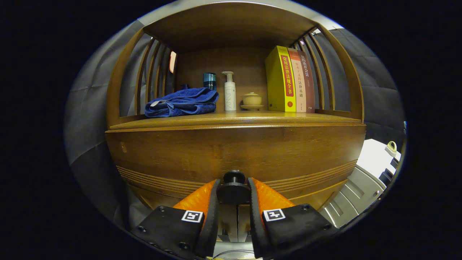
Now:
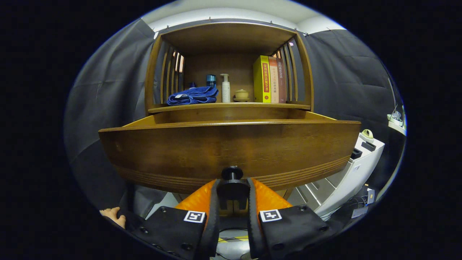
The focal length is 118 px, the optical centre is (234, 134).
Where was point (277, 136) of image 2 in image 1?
moved
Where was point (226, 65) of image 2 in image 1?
[231, 61]
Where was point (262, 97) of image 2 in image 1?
[284, 104]
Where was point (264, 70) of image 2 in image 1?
[285, 65]
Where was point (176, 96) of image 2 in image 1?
[152, 103]
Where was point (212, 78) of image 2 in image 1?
[211, 78]
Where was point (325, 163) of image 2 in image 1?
moved
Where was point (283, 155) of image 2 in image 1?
moved
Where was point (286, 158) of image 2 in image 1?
moved
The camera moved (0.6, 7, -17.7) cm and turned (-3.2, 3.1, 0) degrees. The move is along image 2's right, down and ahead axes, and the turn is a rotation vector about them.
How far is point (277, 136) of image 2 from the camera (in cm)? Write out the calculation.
Same point in image 1: it moved, so can't triangulate
Estimated depth ≈ 13.4 cm
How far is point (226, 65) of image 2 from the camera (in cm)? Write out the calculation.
Same point in image 1: (231, 61)
Lens distortion: too large to triangulate
Estimated depth ≈ 60.5 cm
